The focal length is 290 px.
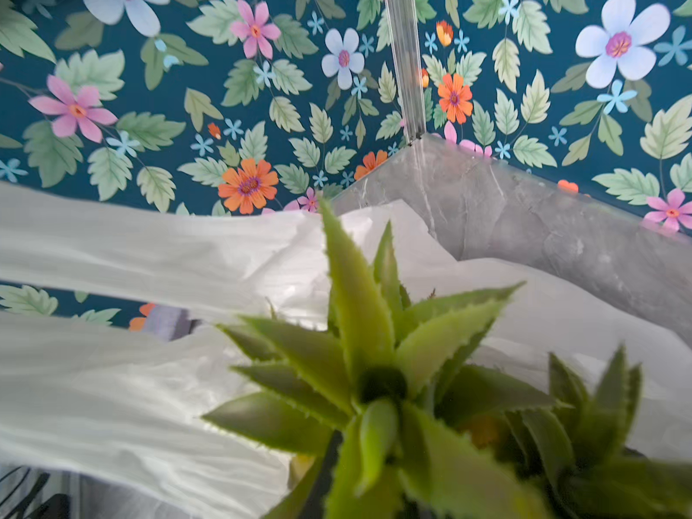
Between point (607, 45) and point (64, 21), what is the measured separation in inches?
23.96

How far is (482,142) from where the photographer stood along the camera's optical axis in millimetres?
528

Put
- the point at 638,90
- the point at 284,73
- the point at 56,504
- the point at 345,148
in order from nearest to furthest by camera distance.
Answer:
the point at 638,90 → the point at 56,504 → the point at 284,73 → the point at 345,148

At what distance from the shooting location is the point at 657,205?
0.343m

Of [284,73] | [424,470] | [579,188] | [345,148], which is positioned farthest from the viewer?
[345,148]

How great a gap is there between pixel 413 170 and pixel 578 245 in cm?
30.7

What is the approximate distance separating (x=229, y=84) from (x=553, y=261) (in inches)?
20.45

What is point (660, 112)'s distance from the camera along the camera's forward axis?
0.964ft

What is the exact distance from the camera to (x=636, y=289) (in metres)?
0.307

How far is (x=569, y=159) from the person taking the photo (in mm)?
408

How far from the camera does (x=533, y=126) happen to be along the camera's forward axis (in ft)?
1.404

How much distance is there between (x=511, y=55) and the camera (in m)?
0.401

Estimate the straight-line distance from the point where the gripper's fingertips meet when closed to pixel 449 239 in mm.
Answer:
379

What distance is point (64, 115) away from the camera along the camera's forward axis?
382 millimetres

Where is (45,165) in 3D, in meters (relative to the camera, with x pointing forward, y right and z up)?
(0.397, -0.367, 0.108)

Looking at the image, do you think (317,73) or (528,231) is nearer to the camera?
(528,231)

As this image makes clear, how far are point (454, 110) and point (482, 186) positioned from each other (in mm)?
167

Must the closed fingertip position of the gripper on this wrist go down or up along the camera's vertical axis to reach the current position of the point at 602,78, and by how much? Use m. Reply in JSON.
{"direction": "up", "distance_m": 0.257}

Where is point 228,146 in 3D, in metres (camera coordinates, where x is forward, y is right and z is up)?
(0.493, -0.188, 0.173)

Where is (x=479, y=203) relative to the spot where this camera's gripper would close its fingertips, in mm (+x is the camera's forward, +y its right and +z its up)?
(366, 214, 136)

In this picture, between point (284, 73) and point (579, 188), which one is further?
point (284, 73)

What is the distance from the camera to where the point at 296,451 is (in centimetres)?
8.3

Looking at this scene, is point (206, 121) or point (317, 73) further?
point (317, 73)

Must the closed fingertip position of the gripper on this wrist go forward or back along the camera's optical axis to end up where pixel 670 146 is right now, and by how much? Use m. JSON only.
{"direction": "forward", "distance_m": 0.206}

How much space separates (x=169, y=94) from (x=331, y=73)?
0.258 meters

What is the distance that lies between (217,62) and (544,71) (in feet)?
1.514

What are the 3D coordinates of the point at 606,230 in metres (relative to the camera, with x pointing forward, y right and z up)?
(0.362, 0.356, 0.037)
